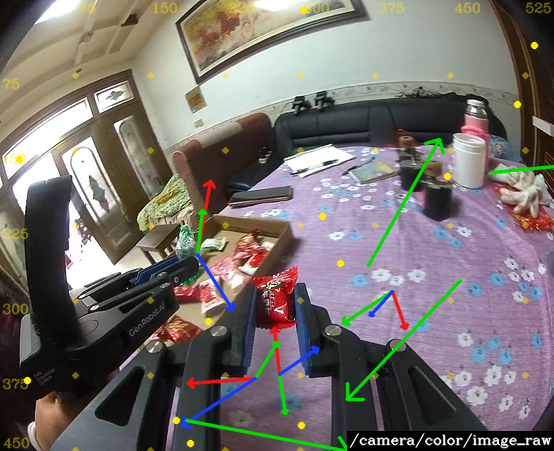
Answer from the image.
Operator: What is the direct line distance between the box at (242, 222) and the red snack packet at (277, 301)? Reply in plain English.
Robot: In the real scene, the box at (242, 222) and the red snack packet at (277, 301) are separated by 1.1 ft, point to point.
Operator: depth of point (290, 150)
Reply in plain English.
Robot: The depth of point (290, 150) is 5.3 ft.
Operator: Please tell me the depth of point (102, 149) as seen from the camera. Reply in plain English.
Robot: Point (102, 149) is at a depth of 6.9 ft.
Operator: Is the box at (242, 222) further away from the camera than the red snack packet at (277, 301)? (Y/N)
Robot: Y
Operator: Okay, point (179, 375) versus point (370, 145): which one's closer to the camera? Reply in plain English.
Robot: Between point (370, 145) and point (179, 375), the nearer to the camera turns out to be point (179, 375).
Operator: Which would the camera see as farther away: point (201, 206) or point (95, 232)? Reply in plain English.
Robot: Of point (201, 206) and point (95, 232), the more remote from the camera is point (95, 232).
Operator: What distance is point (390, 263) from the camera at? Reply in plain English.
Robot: Point (390, 263) sits 0.9 ft from the camera.
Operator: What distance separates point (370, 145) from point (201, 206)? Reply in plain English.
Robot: The distance from point (370, 145) to point (201, 206) is 4.2 ft.
